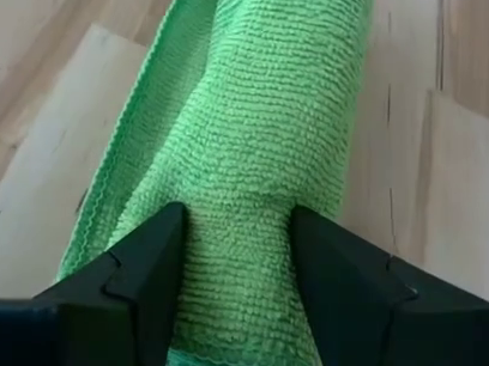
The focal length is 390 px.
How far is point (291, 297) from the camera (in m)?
0.095
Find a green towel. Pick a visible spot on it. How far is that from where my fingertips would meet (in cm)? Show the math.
Where the fingertips would meet: at (242, 225), depth ≈ 11.0 cm
Green towel: at (229, 144), depth ≈ 10.5 cm
Forward = object depth - fingertip depth = 10.5 - 11.0 = -0.5 cm
Right of the fingertips ≈ -0.4 cm
Down from the fingertips ≈ -2.3 cm
Distance = √(forward² + right² + down²) = √((-0.5)² + (-0.4)² + (-2.3)²) = 2.4 cm
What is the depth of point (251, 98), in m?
0.108
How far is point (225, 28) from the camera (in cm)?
12.7
